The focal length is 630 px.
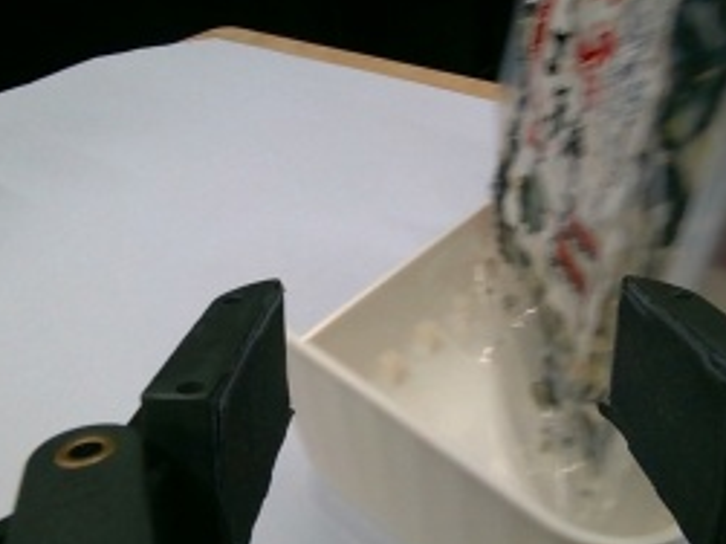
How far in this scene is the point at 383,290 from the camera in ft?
0.859

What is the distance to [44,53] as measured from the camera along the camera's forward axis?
1.137m

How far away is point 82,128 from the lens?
540 mm

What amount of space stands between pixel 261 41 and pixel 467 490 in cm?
65.5

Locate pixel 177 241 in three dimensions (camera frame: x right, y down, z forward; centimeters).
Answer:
(-11.3, -1.9, 39.5)

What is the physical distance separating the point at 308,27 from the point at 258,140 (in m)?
1.227

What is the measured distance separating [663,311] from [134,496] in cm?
7.0

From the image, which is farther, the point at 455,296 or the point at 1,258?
the point at 1,258

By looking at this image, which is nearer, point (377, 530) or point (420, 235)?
point (377, 530)

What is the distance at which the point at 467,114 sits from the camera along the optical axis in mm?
503

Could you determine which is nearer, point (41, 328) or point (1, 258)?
point (41, 328)

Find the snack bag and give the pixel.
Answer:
(652, 149)

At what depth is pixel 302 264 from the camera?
1.198 feet

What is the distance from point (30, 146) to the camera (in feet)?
1.709

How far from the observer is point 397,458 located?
0.198 meters

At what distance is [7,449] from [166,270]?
0.128 metres

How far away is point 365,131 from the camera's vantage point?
492mm

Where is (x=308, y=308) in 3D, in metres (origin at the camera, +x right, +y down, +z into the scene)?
(-0.028, 0.019, 0.334)
